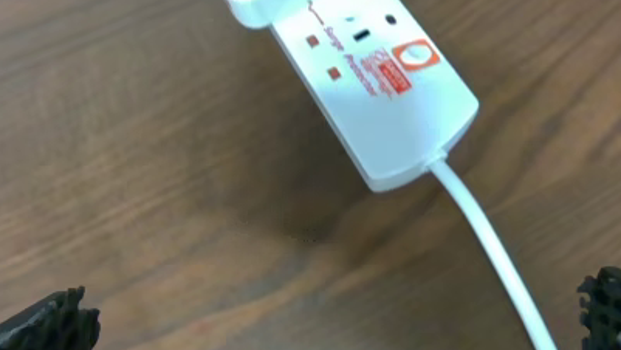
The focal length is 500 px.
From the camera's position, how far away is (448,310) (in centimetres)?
22.7

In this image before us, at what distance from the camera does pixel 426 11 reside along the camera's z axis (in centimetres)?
27.7

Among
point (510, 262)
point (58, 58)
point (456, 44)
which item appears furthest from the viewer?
point (58, 58)

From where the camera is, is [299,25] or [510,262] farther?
[299,25]

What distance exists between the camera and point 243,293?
0.794 feet

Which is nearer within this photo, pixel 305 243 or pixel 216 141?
pixel 305 243

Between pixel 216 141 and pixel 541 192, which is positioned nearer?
pixel 541 192

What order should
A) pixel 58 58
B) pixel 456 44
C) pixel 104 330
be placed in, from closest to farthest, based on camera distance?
pixel 104 330 → pixel 456 44 → pixel 58 58

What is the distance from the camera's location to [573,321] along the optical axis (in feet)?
0.718

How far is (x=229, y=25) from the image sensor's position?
0.957 feet

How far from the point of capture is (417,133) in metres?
0.227

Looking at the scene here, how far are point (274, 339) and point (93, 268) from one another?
99 mm

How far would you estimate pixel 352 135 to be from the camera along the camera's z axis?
0.761ft

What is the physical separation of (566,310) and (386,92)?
125 mm

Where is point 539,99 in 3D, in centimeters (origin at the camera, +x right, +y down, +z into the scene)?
(11.7, -3.8, 25.2)

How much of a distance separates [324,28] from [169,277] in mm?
145

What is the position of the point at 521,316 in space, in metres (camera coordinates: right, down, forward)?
(0.091, 0.061, 0.218)

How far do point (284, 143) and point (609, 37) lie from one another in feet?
0.594

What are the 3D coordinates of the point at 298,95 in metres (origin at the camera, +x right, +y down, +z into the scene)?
(-0.007, -0.043, 0.271)

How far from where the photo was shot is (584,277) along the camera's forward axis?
22.4 cm

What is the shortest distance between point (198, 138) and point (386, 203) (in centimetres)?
10.5

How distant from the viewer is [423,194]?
0.245m

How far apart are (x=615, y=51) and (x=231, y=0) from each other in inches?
7.85
